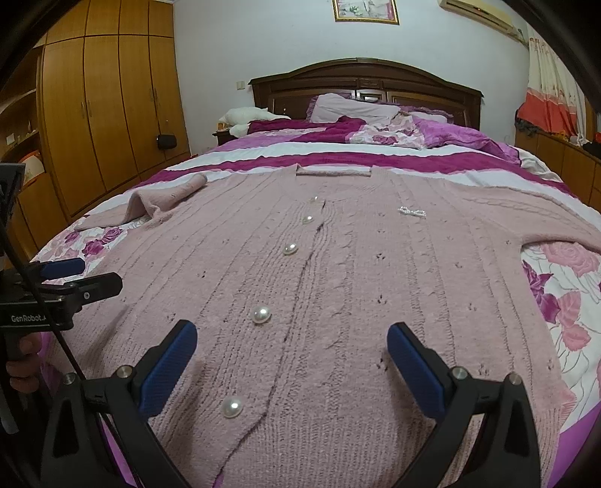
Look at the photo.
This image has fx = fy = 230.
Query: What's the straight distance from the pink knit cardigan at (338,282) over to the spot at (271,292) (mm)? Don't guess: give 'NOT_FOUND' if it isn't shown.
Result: approx. 48 mm
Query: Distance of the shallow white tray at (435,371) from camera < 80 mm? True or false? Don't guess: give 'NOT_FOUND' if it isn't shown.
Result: NOT_FOUND
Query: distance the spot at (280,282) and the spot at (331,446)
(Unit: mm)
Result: approx. 117 mm
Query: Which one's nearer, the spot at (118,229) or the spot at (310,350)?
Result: the spot at (310,350)
